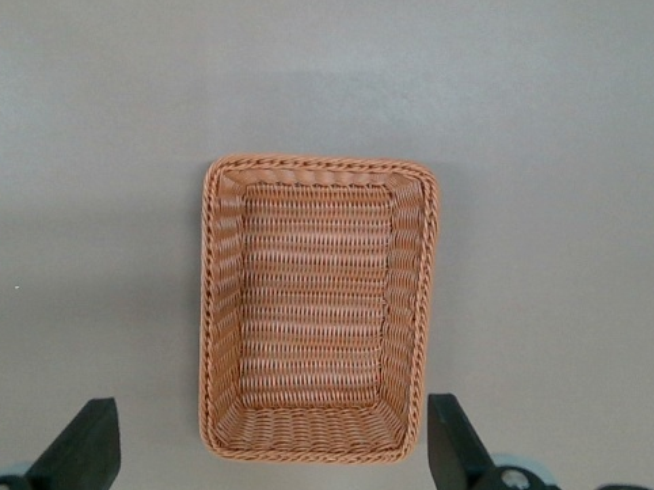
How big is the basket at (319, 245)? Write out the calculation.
True size: about 33.0 cm
Edge pixels: (310, 461), (322, 158)
Apparent size = sqrt((322 - 310)^2 + (461 - 158)^2) = 303 px
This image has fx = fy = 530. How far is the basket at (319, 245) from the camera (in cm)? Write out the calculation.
Depth = focal length * true size / apparent size = 530 * 33.0 / 303 = 57.7 cm
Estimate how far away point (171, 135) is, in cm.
58.2
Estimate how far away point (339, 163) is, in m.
0.55
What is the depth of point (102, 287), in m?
0.61
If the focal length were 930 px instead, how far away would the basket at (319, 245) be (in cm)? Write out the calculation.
Depth = focal length * true size / apparent size = 930 * 33.0 / 303 = 101.3 cm
